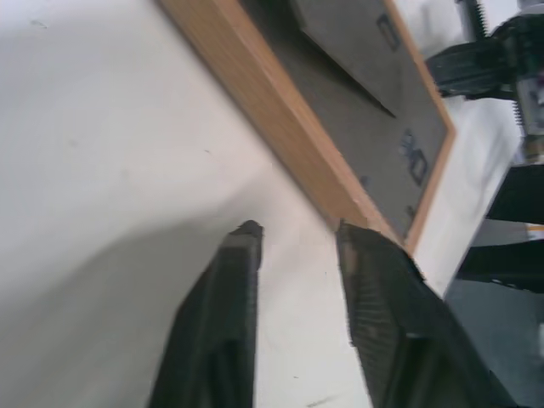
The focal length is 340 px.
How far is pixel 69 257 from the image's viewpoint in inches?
3.80

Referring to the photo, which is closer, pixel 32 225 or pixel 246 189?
pixel 32 225

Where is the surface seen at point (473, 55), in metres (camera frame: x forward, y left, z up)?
(0.226, -0.139, 0.103)

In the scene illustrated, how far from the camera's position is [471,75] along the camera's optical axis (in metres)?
0.23

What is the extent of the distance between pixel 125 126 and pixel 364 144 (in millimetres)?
103

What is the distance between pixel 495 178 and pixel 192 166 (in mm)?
346

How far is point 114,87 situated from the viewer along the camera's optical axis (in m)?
0.11

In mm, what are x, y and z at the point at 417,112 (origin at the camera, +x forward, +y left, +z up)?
(211, -93, 59)

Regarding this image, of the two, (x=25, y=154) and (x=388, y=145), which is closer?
(x=25, y=154)

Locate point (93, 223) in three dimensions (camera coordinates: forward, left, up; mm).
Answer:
(102, 54, -5)

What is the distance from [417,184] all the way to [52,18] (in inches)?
7.34

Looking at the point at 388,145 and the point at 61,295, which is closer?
the point at 61,295

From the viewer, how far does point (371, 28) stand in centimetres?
17.3

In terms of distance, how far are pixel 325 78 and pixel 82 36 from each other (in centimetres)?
8.9

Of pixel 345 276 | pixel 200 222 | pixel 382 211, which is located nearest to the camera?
pixel 345 276

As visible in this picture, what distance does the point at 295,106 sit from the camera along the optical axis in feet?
0.42

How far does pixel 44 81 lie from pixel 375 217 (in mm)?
136

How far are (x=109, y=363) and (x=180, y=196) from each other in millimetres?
57

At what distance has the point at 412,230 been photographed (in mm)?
186

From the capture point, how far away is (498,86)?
23.3 centimetres

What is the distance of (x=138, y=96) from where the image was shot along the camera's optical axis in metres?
0.11

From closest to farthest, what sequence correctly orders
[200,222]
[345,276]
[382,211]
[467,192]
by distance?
[345,276] → [200,222] → [382,211] → [467,192]

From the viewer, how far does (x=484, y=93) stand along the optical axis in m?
0.24
